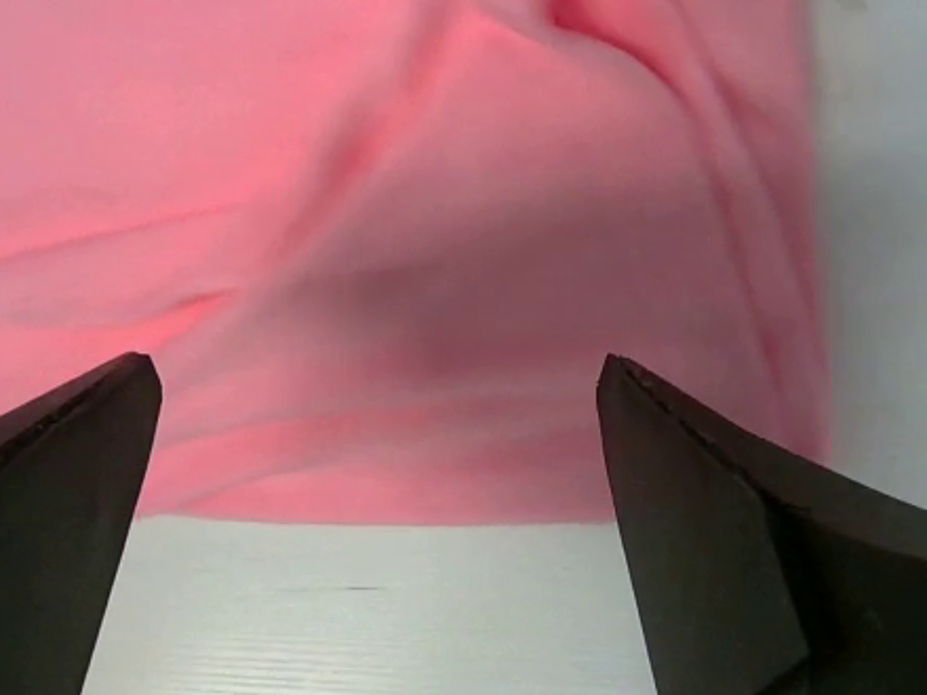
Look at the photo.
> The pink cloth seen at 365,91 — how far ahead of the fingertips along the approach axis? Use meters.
0.074
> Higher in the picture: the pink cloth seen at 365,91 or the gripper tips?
the pink cloth seen at 365,91
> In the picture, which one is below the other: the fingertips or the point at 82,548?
the point at 82,548
